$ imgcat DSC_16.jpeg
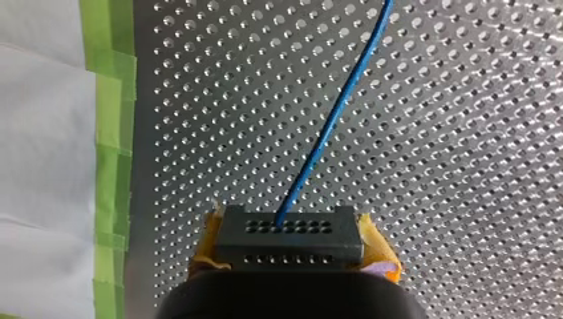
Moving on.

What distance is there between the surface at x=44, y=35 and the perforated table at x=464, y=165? 0.439 meters
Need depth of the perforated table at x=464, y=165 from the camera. 0.416 meters
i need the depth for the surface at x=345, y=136 0.412 meters
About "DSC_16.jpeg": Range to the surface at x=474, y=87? 0.376 meters
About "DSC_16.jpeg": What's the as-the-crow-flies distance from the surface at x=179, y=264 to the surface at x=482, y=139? 0.390 meters
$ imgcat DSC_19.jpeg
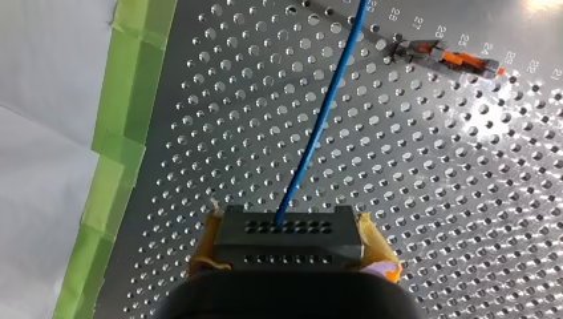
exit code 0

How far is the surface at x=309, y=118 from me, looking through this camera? 0.358 meters
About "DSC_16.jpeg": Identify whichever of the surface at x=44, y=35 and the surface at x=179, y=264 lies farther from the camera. the surface at x=179, y=264
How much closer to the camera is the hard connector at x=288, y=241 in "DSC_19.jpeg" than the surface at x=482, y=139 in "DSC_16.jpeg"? 0.279 meters
